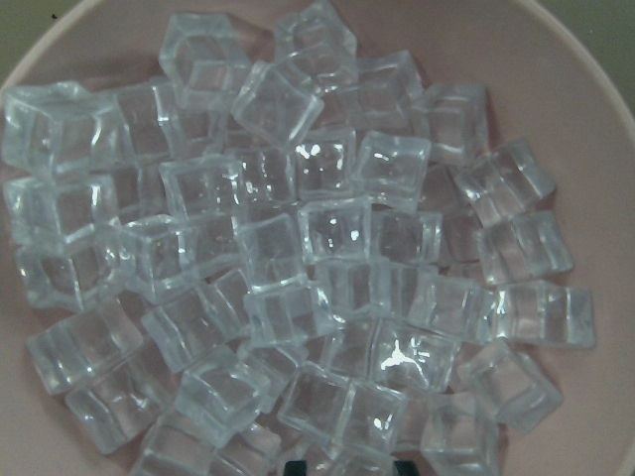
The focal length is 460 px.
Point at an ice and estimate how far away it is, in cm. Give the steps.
Pixel: (391, 164)
Endpoints: (355, 162), (423, 177)
Size in the image = sqrt((423 - 355)**2 + (177 - 162)**2) = 70 px
Physical size ~ 2.8 cm
Depth = focal length * physical size / size in the image = 460 * 2.8 / 70 = 18.4 cm
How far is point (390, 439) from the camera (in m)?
0.17
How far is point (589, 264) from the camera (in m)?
0.18
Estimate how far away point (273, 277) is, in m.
0.18
